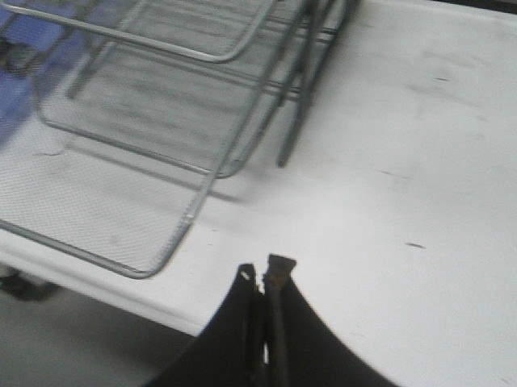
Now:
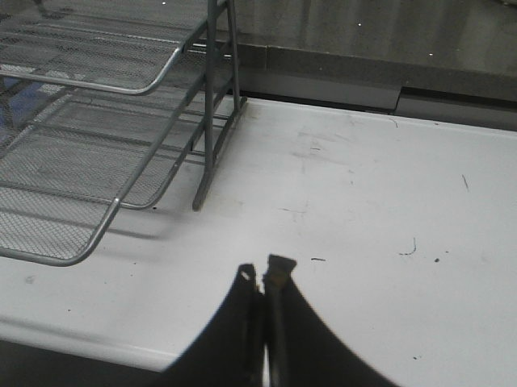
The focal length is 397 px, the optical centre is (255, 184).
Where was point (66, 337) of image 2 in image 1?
[150, 305]
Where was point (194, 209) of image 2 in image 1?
[279, 165]
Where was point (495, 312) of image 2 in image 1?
out of view
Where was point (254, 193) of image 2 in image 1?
[352, 146]
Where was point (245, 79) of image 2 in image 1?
out of view
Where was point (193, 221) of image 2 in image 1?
[276, 181]
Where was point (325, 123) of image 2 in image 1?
[463, 36]
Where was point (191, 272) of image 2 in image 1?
[270, 247]
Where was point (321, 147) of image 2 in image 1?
[450, 78]
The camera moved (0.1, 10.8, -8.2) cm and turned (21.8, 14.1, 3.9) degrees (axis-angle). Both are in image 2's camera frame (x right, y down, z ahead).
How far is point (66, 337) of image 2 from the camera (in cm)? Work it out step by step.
Same point in image 1: (150, 305)
Lens distortion: small
With the camera's turn undone = (150, 305) rotated by (-21.8, -14.1, -3.9) degrees = (10, 548)
Shift in y = 548 - 337 = 211 px
Pixels from centre = 548 - 184 = 364 px
Depth = (focal length * move down - pixels from centre * move ahead) / shift = (397 * 10.8 - 364 * (-8.2)) / 211 = (4287.6 - (-2984.8)) / 211 = 7272.4 / 211 = 34.5 cm
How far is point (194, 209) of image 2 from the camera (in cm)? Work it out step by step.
Same point in image 1: (279, 165)
Lens distortion: small
With the camera's turn undone = (279, 165) rotated by (-21.8, -14.1, -3.9) degrees = (182, 325)
Shift in y = 325 - 209 = 116 px
Pixels from centre = 325 - 184 = 141 px
Depth = (focal length * move down - pixels from centre * move ahead) / shift = (397 * 10.8 - 141 * (-8.2)) / 116 = (4287.6 - (-1156.2)) / 116 = 5443.8 / 116 = 46.9 cm
